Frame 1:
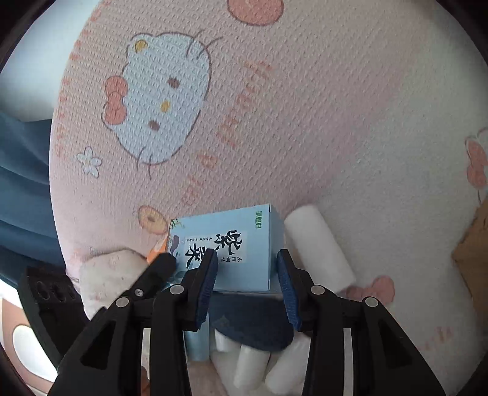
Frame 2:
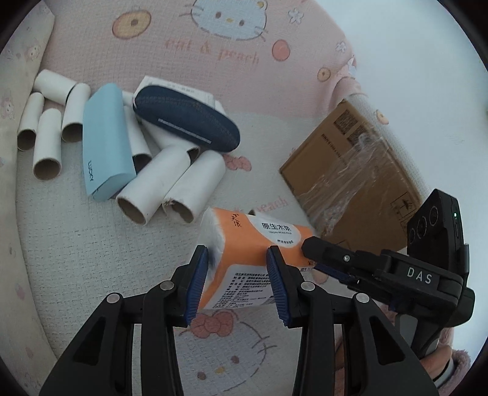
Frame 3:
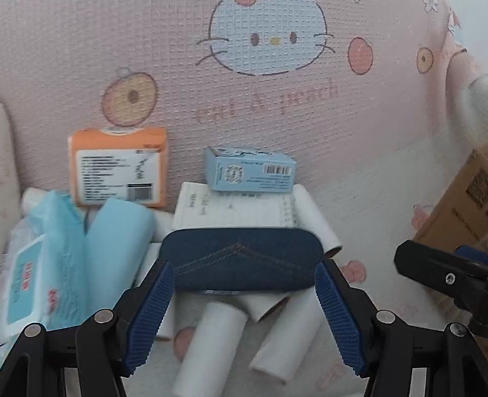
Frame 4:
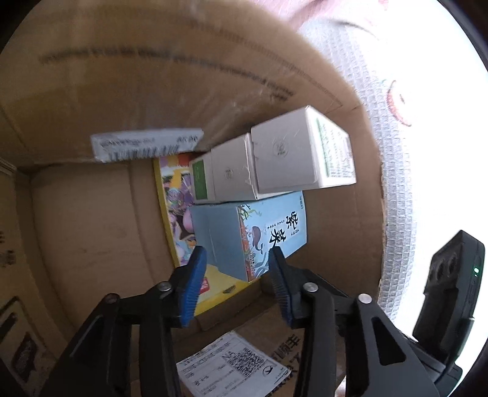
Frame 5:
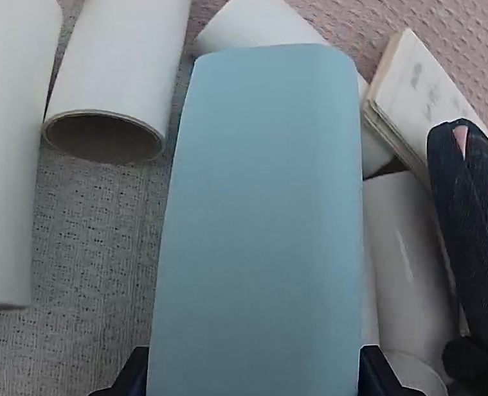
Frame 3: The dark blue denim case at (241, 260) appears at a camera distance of ten inches.
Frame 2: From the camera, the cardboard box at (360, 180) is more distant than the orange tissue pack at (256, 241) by five inches.
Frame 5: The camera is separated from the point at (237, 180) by four inches.
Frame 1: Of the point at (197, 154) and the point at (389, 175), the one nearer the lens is the point at (389, 175).
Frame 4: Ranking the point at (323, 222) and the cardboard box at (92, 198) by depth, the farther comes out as the point at (323, 222).
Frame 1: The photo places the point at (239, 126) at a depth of seven inches.
